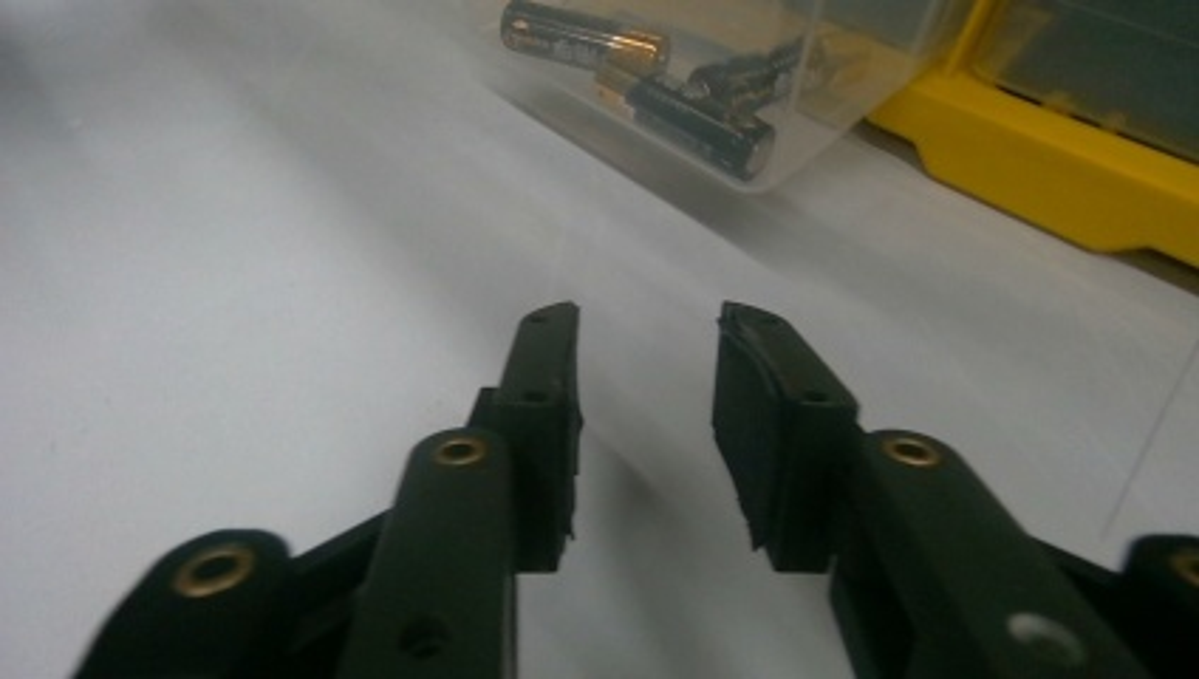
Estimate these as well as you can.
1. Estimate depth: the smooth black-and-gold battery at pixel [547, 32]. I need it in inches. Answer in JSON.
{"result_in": 6.8}
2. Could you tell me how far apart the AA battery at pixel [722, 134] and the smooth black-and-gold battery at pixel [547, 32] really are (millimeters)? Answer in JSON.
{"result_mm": 66}
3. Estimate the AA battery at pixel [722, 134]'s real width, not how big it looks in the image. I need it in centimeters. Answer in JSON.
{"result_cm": 1.2}
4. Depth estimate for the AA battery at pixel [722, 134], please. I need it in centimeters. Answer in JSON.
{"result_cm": 14.1}
